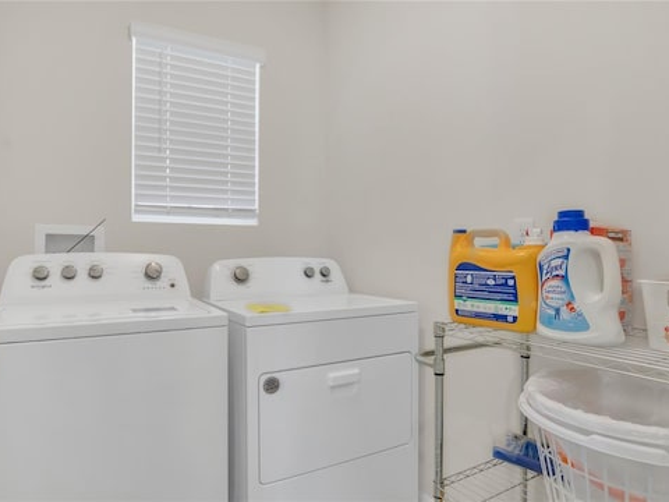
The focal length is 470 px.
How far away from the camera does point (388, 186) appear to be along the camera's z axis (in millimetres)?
1972

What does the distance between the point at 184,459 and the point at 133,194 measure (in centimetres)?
116

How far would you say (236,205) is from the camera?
218 cm

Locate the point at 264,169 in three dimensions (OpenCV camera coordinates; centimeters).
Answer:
(-34, -39, 224)

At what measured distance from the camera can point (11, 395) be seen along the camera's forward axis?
103cm

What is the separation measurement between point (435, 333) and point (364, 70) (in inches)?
53.9

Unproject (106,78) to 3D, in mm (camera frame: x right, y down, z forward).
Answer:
(-934, -705, 1880)

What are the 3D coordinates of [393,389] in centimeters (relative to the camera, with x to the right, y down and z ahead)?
(20, 47, 158)

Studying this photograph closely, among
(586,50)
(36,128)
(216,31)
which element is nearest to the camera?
(586,50)

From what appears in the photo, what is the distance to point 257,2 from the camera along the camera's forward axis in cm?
219

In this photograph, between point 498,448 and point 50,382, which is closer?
point 50,382

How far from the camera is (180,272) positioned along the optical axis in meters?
1.71

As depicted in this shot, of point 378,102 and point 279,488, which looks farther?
point 378,102

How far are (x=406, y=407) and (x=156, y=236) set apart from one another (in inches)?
48.5

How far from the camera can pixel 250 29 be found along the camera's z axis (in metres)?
2.18

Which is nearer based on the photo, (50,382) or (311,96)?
(50,382)

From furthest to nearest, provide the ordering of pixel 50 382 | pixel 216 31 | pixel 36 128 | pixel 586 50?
1. pixel 216 31
2. pixel 36 128
3. pixel 586 50
4. pixel 50 382

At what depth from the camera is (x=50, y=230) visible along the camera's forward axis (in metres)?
1.75

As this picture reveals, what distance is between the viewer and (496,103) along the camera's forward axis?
5.07ft

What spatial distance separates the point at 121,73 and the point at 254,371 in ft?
4.59

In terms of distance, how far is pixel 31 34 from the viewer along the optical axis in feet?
5.67

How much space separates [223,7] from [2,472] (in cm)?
195

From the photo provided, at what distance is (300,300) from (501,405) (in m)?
0.77
